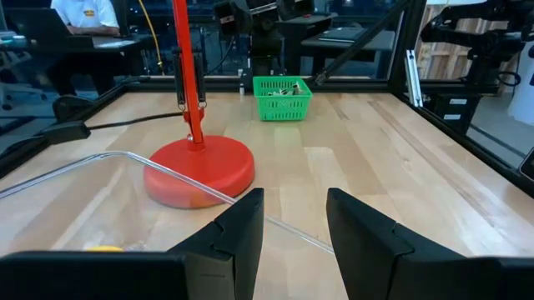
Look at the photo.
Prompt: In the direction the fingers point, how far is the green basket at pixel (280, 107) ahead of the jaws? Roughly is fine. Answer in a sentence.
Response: Ignoring sideways offset, the green basket is ahead of the fingertips along the tool axis by 45 cm.

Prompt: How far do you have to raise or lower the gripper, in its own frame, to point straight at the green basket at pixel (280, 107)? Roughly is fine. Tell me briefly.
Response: You'd move 5 cm down.

